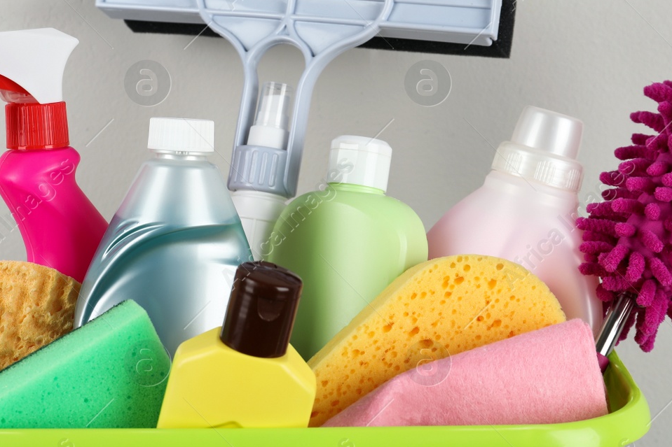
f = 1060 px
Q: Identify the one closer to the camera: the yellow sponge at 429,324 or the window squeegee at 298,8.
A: The yellow sponge, by the look of it.
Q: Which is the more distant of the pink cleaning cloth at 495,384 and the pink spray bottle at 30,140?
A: The pink spray bottle, it's more distant.
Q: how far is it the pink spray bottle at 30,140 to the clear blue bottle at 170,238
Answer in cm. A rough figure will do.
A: Approximately 10 cm.
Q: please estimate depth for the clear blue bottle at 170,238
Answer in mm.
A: I'd estimate 496 mm.
